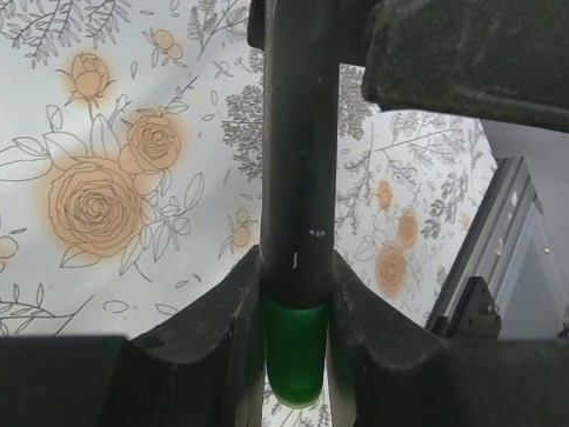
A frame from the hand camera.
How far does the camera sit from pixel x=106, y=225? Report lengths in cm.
approx. 20.0 cm

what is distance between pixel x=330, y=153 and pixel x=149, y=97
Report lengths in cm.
approx. 15.4 cm

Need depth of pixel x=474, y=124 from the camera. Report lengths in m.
approx. 0.467 m

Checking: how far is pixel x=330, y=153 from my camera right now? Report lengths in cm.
approx. 9.0 cm

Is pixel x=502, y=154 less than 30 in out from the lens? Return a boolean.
true

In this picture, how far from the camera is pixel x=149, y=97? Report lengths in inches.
approx. 8.6 in

